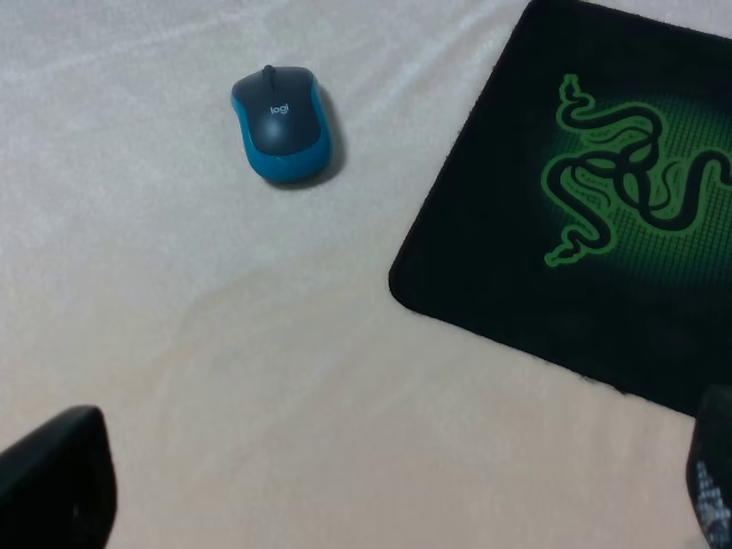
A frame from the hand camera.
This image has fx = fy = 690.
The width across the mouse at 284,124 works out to 5.1 centimeters.
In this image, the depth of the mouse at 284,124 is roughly 41.3 centimeters.
